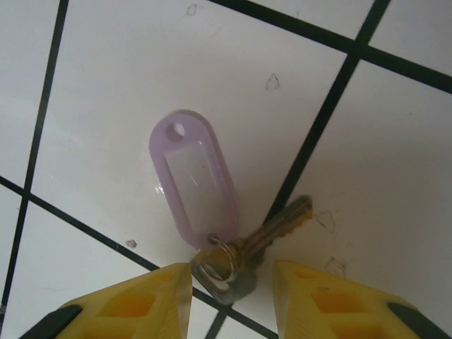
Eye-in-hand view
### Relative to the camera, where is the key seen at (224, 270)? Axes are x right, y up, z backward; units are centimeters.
[0.0, -3.6, -10.3]

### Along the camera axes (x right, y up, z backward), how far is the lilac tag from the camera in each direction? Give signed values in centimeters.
[-1.4, 0.8, -9.9]

